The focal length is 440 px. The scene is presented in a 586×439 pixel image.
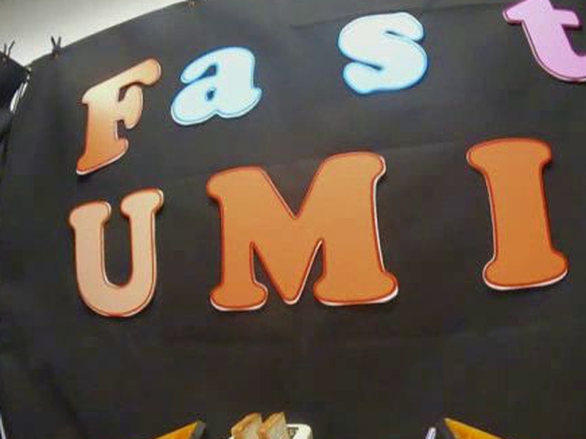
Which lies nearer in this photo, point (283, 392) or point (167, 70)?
point (283, 392)

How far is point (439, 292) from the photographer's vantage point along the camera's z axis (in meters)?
0.682

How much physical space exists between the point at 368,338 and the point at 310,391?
0.148m

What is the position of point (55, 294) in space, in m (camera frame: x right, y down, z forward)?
(-0.594, 0.202, 0.975)

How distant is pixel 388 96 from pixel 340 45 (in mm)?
202

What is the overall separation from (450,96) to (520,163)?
0.661ft

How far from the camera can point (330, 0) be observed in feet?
3.161

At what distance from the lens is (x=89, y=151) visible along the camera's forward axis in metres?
1.059

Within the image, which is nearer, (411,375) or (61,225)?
(411,375)

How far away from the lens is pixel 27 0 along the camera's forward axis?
2137mm

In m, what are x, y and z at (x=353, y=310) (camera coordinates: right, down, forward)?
(0.100, 0.173, 0.717)

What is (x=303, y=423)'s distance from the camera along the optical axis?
2.278ft

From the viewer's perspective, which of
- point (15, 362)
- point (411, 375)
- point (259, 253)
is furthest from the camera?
point (15, 362)

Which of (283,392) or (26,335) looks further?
(26,335)

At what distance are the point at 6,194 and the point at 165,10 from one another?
807 millimetres

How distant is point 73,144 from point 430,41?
951mm

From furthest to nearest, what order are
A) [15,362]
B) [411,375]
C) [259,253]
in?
[15,362] → [259,253] → [411,375]

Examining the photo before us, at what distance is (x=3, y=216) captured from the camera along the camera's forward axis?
3.689 feet

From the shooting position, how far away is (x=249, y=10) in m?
1.044

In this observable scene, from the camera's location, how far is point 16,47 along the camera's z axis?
188.4 cm

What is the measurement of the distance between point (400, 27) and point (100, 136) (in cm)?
79.2

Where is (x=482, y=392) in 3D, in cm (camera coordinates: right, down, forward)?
(30.7, 32.2, 62.1)

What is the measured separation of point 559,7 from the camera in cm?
78.1
